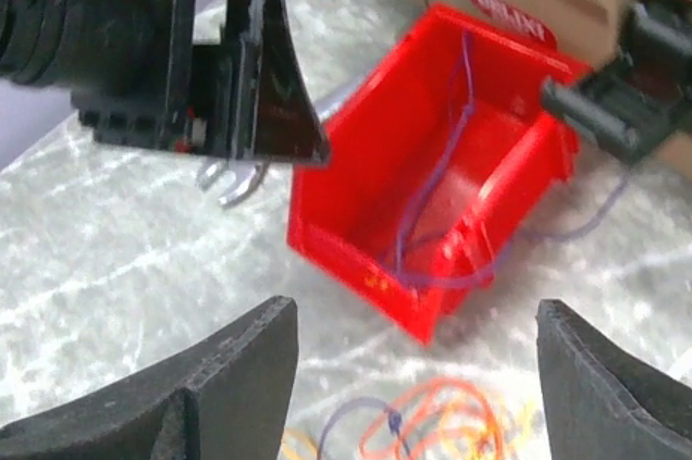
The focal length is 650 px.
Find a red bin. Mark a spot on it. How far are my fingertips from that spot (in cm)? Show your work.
Where the fingertips would meet: at (414, 313), depth: about 14.9 cm
Red bin: at (407, 212), depth: about 44.3 cm
Ahead = object depth - fingertip depth = 44.3 - 14.9 = 29.4 cm
Right of the fingertips: about -1.6 cm
Down from the fingertips: about -3.1 cm
Distance = sqrt(ahead^2 + right^2 + down^2) = sqrt(29.4^2 + (-1.6)^2 + (-3.1)^2) = 29.6 cm
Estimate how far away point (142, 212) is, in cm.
50.0
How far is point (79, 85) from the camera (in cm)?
25.6
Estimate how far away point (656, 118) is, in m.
0.281
